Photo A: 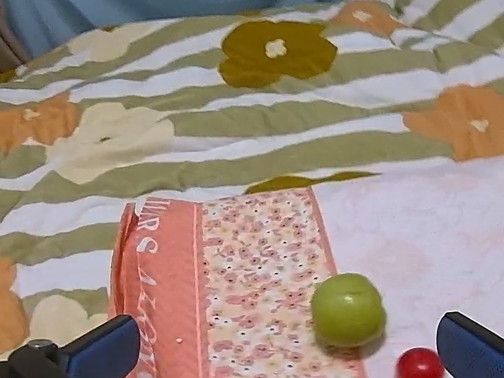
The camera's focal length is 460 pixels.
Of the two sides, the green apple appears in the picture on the right.
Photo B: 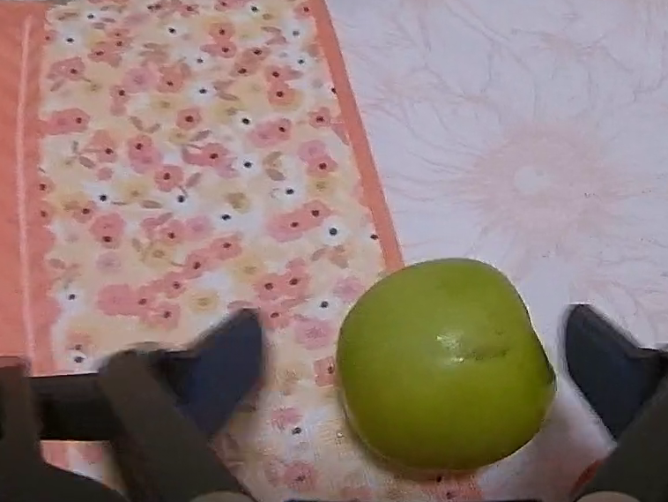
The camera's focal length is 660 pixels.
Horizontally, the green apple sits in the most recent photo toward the right.
